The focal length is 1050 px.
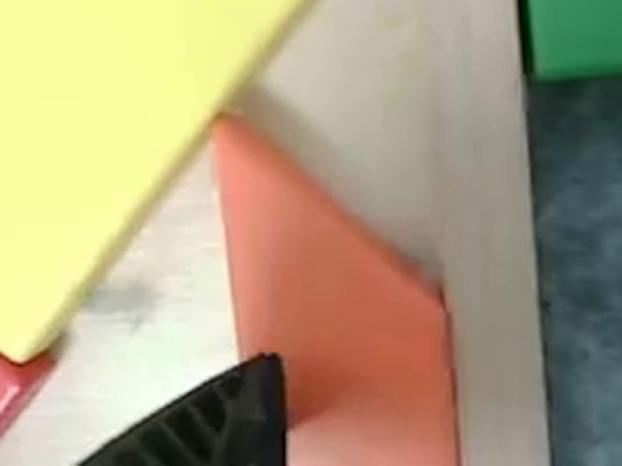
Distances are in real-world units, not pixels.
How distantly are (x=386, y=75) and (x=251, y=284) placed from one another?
32 mm

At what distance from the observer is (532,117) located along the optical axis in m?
0.127

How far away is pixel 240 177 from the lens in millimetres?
132

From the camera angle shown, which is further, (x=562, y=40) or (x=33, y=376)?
(x=33, y=376)

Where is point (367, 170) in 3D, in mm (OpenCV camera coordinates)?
(7, -8, 130)

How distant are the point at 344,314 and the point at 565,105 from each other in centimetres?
3.7

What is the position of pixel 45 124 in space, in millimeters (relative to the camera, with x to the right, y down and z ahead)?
(-34, -14, 134)

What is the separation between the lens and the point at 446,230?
5.00 inches

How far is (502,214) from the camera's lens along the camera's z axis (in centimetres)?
12.5

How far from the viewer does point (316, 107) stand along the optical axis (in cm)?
13.0

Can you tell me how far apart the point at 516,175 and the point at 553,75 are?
0.013 meters

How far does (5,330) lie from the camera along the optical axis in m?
0.139

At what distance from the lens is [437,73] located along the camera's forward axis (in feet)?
0.401

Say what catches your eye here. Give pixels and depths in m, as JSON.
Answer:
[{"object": "wooden tray", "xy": [488, 246], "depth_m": 0.126}]

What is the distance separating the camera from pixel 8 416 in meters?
0.143

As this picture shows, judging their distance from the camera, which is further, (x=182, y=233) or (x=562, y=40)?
(x=182, y=233)

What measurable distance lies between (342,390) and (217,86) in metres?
0.042
